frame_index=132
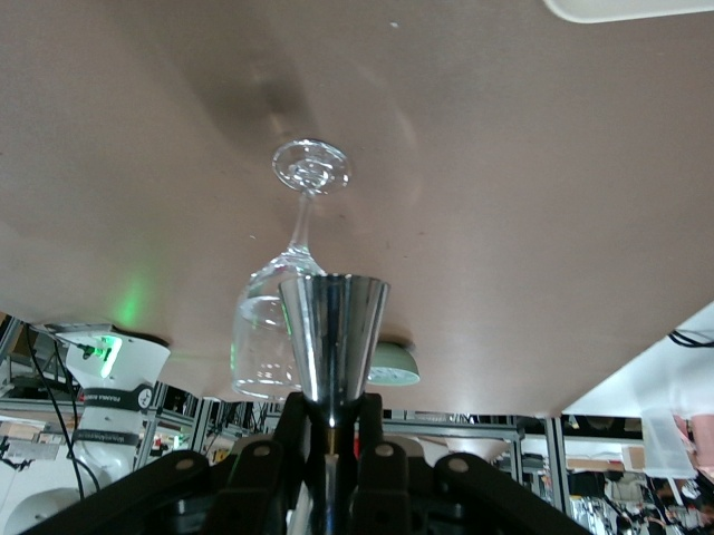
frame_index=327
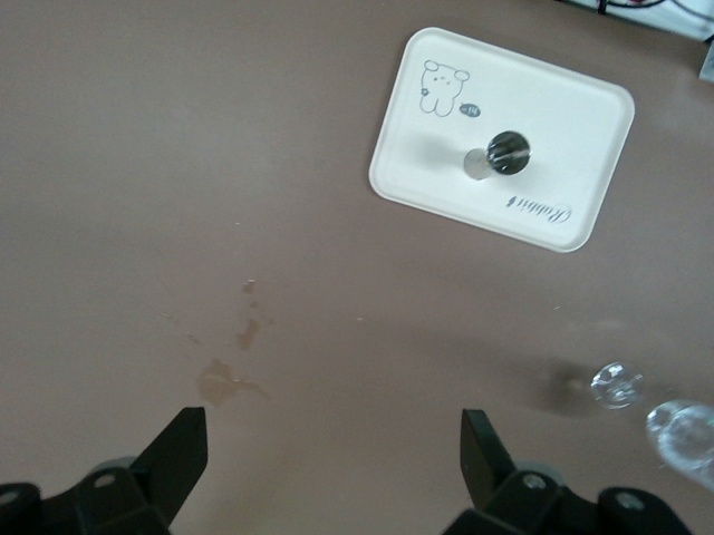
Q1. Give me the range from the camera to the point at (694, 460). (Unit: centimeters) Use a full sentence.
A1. The z-distance from the camera to the point at (694, 460) is 45.1 cm.

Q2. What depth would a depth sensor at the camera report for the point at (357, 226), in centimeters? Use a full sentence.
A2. The camera sees the point at (357, 226) at a depth of 58.5 cm.

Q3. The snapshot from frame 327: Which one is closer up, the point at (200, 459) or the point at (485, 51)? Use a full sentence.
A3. Of the point at (200, 459) and the point at (485, 51), nearest the camera position is the point at (200, 459).

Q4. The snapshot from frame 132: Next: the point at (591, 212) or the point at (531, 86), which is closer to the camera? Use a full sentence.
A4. Between the point at (591, 212) and the point at (531, 86), the lens is nearest to the point at (531, 86).

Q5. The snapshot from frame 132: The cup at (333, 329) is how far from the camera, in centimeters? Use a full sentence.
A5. The distance between the lens and the cup at (333, 329) is 14.0 cm.

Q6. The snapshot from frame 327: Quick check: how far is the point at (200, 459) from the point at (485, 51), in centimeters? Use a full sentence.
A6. The real-world distance between the point at (200, 459) and the point at (485, 51) is approximately 57.3 cm.

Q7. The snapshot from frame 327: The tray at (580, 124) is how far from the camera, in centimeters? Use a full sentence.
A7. From the lens, the tray at (580, 124) is about 56.3 cm away.

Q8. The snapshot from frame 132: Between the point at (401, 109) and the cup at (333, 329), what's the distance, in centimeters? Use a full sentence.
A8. The point at (401, 109) and the cup at (333, 329) sit about 22.7 cm from each other.

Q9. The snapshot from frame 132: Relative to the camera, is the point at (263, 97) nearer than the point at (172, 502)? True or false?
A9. false

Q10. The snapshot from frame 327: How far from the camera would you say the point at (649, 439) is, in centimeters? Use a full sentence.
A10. The point at (649, 439) appears at a camera distance of 63.3 cm.

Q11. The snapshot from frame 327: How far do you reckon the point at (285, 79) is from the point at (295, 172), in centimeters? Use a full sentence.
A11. The real-world distance between the point at (285, 79) and the point at (295, 172) is approximately 11.8 cm.

